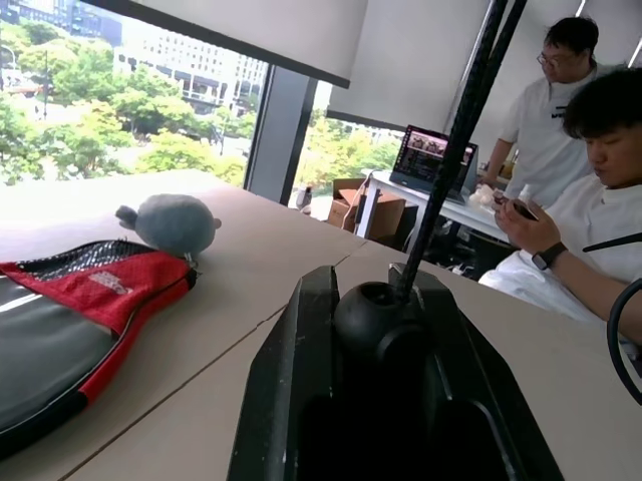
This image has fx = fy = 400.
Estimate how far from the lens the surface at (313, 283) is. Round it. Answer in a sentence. The surface at (313, 283) has a depth from the camera of 0.08 m.
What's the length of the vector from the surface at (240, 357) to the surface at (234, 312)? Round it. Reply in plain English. Straight-line distance, the surface at (240, 357) to the surface at (234, 312): 0.07 m.
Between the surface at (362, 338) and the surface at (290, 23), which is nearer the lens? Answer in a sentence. Of the two, the surface at (290, 23) and the surface at (362, 338), the one nearest the camera is the surface at (362, 338).
